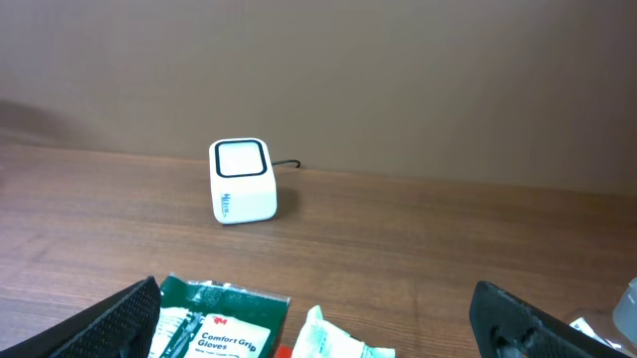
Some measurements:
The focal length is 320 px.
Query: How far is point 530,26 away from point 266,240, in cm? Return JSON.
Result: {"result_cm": 50.5}
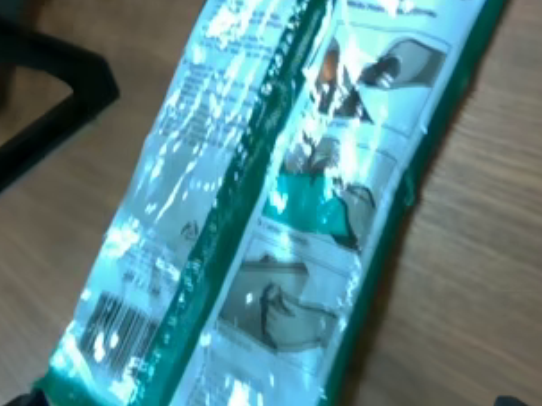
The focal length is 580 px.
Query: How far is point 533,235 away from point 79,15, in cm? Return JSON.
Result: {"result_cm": 28.3}
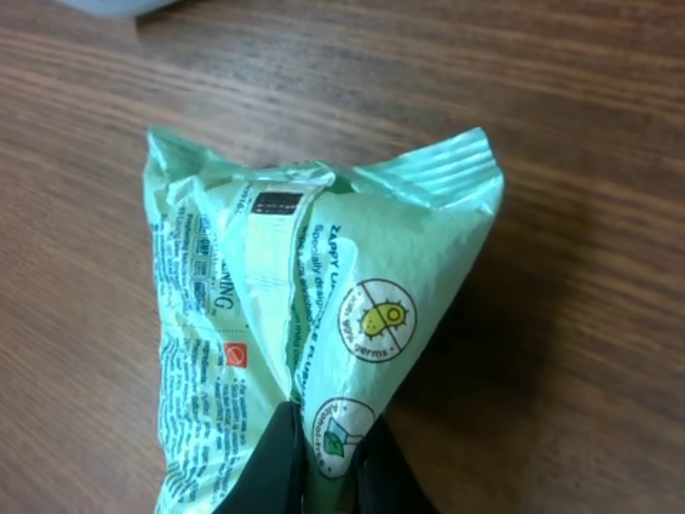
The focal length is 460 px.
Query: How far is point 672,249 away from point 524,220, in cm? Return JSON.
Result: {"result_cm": 2.6}
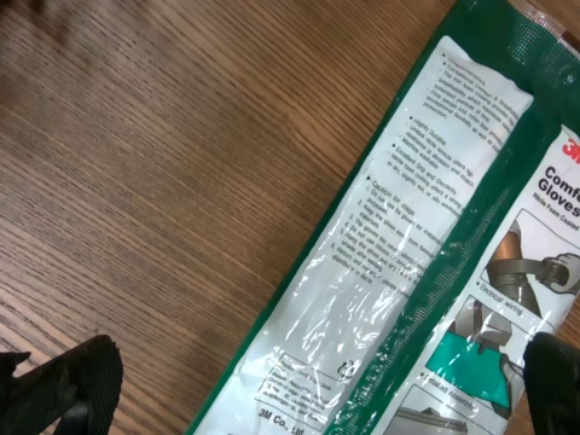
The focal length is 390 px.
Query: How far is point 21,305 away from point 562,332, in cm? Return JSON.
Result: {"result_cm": 25.2}
